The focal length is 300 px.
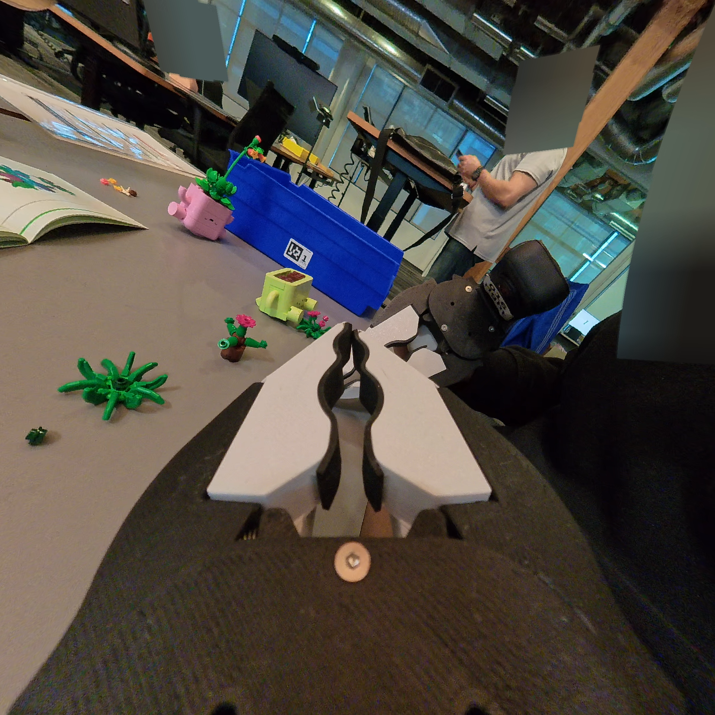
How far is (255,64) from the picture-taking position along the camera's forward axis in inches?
186.61

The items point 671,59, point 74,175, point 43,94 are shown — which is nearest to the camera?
point 74,175

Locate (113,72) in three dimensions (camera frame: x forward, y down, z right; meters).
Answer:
(1.797, -1.710, -1.464)

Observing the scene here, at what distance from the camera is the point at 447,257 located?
6.387ft

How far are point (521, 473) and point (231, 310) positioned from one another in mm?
290

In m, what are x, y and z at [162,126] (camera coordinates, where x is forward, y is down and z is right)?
(2.259, -1.743, -1.471)

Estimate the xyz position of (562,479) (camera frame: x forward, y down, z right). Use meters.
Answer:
(0.231, 0.093, 0.158)

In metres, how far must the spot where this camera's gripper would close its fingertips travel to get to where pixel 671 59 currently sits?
3.297

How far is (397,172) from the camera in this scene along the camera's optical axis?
1588 millimetres

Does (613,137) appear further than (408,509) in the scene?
Yes

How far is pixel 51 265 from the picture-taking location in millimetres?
216

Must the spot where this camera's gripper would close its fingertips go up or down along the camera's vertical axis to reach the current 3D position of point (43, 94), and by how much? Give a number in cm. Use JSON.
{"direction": "up", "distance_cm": 41.8}

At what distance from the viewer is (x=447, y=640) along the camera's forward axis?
4.2 cm

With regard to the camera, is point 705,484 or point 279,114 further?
point 279,114

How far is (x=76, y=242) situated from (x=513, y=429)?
0.449 m

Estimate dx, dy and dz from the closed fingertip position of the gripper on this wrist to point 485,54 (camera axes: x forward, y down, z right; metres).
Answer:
(3.839, -4.012, 1.707)

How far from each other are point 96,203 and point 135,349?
21.9cm

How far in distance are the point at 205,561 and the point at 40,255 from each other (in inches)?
11.28

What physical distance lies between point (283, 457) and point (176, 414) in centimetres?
14.1

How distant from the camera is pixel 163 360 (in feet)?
0.673

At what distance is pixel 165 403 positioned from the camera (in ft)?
0.594

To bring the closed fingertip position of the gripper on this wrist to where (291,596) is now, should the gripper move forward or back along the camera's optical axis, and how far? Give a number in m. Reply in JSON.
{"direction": "back", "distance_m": 0.107}

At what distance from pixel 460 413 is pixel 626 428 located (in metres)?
0.199

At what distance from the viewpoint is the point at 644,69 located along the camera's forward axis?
1.988 m

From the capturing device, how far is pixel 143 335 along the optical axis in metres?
0.213

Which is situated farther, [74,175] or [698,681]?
[74,175]

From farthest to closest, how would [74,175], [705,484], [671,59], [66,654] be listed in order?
1. [671,59]
2. [74,175]
3. [705,484]
4. [66,654]
